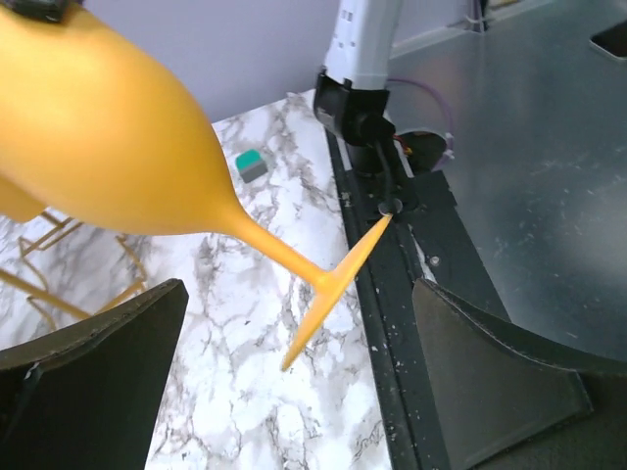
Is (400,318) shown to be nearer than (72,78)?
No

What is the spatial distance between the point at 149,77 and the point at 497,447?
0.537 ft

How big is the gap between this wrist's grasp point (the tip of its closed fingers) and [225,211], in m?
0.043

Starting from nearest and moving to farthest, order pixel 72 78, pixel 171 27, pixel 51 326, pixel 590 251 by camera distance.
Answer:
pixel 72 78 → pixel 590 251 → pixel 51 326 → pixel 171 27

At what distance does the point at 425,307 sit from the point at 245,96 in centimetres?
73.0

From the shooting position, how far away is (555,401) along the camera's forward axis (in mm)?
62

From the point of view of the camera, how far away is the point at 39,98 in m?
0.134

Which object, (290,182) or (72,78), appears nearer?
(72,78)

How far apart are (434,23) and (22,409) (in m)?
0.821

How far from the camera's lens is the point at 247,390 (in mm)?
419

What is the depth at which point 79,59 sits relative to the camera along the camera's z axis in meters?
0.139

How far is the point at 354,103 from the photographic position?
1.404 feet

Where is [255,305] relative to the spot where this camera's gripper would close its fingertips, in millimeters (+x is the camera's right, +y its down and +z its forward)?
(-70, 63, 333)

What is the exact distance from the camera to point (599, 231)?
1.336ft

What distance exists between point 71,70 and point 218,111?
0.687 meters

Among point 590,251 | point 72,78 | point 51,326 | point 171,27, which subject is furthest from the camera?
point 171,27

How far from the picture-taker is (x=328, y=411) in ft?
1.254

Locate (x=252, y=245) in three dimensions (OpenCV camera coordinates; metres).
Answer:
(-0.026, 0.002, 0.158)

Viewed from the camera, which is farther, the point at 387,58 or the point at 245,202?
the point at 245,202

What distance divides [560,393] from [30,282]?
0.779 meters

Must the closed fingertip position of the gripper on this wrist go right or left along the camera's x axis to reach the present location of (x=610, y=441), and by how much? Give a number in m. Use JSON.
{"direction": "right", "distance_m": 0.049}

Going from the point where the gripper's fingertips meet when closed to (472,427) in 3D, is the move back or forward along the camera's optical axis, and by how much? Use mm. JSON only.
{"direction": "back", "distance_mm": 54}

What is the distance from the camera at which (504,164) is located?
0.494 metres

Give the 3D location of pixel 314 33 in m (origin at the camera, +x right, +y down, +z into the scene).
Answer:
(-0.003, -0.377, 0.698)

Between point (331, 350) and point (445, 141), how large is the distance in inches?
13.22

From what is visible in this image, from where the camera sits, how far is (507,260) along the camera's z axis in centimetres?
41.8

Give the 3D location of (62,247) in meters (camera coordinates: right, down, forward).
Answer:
(-0.448, 0.013, 0.669)
